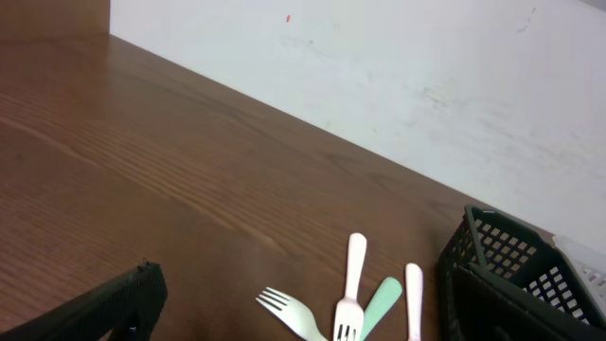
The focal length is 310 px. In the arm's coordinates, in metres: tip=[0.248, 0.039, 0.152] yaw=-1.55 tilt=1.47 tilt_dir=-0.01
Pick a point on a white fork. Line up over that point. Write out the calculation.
White fork: pixel (350, 313)
Where the gripper would land: below the image
Offset right in the image ≈ 0.113 m
Offset up in the image ≈ 0.118 m
Image right, in the arm's axes = (cos(yaw), sin(yaw)) = (cos(-1.55), sin(-1.55)) = (0.021, -1.000)
Image up, in the arm's axes = (-sin(yaw), cos(yaw)) = (1.000, 0.021)
Move = offset right * image right + offset up * image up = 0.113 * (0.021, -1.000) + 0.118 * (1.000, 0.021) = (0.120, -0.111) m
Target = tip + move = (0.248, 0.039) + (0.120, -0.111) = (0.368, -0.072) m
Distance to move = sqrt(0.120^2 + (-0.111)^2) = 0.163 m
Lined up already (within 0.02 m)? 0.163 >= 0.02, so no
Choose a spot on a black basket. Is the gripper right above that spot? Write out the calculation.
Black basket: pixel (495, 242)
Where the gripper would land: below the image
Offset right in the image ≈ 0.295 m
Offset up in the image ≈ 0.215 m
Image right, in the arm's axes = (cos(yaw), sin(yaw)) = (cos(-1.55), sin(-1.55)) = (0.021, -1.000)
Image up, in the arm's axes = (-sin(yaw), cos(yaw)) = (1.000, 0.021)
Move = offset right * image right + offset up * image up = 0.295 * (0.021, -1.000) + 0.215 * (1.000, 0.021) = (0.221, -0.290) m
Target = tip + move = (0.248, 0.039) + (0.221, -0.290) = (0.469, -0.251) m
Distance to move = sqrt(0.221^2 + (-0.290)^2) = 0.365 m
Lined up (within 0.02 m)? 0.365 >= 0.02, so no
